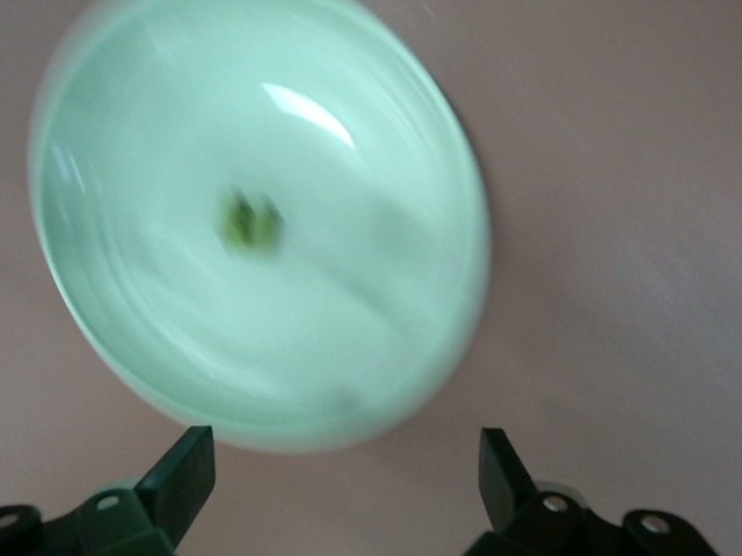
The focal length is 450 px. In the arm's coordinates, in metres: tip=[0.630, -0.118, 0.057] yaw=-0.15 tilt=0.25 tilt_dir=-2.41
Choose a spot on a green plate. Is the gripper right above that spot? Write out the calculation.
Green plate: pixel (259, 194)
Where the gripper would land: (368, 388)
Offset right in the picture ≈ -0.049 m
Offset up in the picture ≈ 0.089 m
Picture right, in the arm's axes = (cos(yaw), sin(yaw)) = (cos(-0.15), sin(-0.15)) = (0.989, -0.149)
Picture up, in the arm's axes = (-sin(yaw), cos(yaw)) = (0.149, 0.989)
Move = offset right × picture right + offset up × picture up = -0.049 × (0.989, -0.149) + 0.089 × (0.149, 0.989) = (-0.035, 0.095) m
New position = tip + move = (0.630, -0.118) + (-0.035, 0.095) = (0.595, -0.023) m
Distance to move = √((-0.035)² + 0.095²) = 0.101 m
Lined up (within 0.02 m)? 0.101 ≥ 0.02, so no
